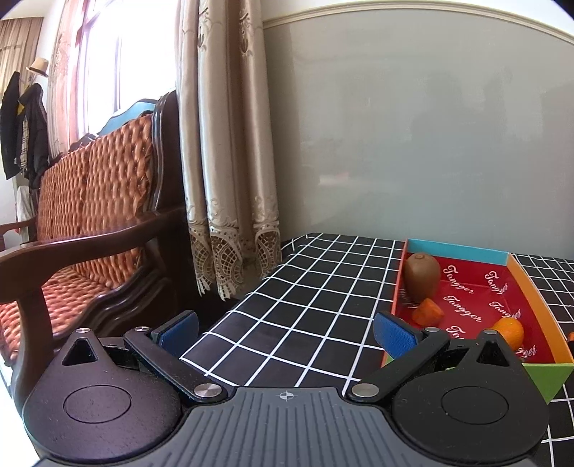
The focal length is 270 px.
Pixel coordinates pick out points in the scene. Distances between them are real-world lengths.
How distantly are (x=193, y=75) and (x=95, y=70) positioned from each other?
1245 mm

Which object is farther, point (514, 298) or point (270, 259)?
point (270, 259)

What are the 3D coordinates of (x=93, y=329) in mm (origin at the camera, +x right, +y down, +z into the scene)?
(-424, 178, 456)

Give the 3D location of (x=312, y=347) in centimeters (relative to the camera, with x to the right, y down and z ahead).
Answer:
(2.5, 9.7, 24.9)

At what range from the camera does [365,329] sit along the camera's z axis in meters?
0.267

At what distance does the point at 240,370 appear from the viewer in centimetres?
22.2

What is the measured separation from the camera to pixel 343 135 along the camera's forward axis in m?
0.538

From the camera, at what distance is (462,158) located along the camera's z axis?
1.442 feet

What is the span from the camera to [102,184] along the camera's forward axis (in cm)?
70.6

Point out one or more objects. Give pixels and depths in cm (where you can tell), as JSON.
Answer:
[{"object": "kiwi", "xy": [422, 276], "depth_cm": 26.9}, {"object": "curtain", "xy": [230, 151], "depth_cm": 52.5}, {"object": "box", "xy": [535, 305]}, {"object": "orange cushion", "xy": [85, 223], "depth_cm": 77.9}]

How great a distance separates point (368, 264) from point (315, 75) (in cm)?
43.2

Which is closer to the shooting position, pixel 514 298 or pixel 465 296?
pixel 514 298

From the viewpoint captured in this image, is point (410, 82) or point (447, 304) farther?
point (410, 82)

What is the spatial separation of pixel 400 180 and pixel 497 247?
26.9 cm

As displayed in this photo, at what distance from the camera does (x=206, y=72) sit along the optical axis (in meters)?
0.445

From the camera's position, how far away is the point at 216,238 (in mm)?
554

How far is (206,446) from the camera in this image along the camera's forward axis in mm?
41

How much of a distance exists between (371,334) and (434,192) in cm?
38.0
